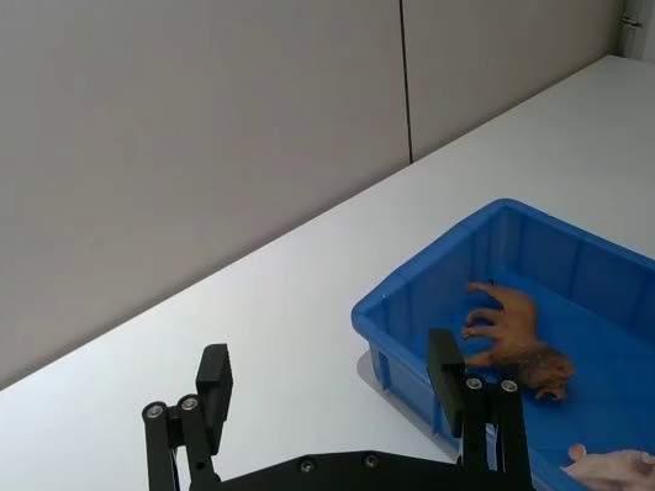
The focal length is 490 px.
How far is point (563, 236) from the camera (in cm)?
35.9
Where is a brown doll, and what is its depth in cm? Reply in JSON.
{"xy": [517, 353], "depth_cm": 31.7}
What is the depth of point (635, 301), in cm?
33.4
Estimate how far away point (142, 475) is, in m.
0.319
